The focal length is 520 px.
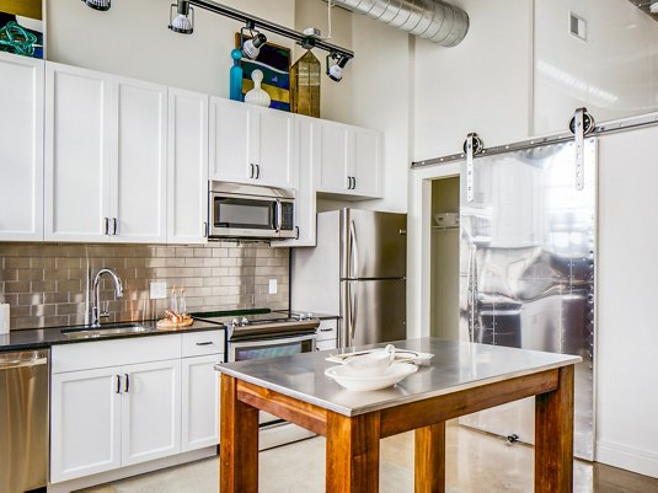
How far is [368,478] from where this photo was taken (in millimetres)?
1666

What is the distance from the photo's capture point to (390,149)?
5.04 metres

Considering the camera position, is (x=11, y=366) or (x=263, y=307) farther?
(x=263, y=307)

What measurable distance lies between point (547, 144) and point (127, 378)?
3367 millimetres

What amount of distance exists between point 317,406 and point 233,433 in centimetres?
58

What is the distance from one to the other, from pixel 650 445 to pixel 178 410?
10.2ft

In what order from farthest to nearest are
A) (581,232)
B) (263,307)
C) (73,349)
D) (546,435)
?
(263,307)
(581,232)
(73,349)
(546,435)

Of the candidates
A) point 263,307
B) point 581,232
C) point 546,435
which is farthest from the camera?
point 263,307

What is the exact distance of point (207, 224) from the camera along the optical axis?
3.88m

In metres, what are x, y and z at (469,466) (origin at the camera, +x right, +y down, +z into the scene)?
(0.94, 1.48, 3.53)

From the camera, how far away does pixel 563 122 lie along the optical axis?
156 inches

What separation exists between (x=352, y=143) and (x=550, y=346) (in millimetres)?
2409

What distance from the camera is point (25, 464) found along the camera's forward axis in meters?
2.86

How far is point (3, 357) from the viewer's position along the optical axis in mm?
2760

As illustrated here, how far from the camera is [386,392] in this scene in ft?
5.98

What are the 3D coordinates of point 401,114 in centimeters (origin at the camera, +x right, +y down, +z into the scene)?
(68, -124, 493)

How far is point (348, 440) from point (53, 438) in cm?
216

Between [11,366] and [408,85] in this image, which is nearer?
[11,366]

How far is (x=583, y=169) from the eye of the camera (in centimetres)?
374

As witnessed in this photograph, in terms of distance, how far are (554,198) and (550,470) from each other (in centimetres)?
208

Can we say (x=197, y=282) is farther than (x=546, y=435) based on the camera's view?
Yes

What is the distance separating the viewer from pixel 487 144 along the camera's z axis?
4.34m

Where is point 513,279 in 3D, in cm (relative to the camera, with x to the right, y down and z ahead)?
(145, 26, 414)
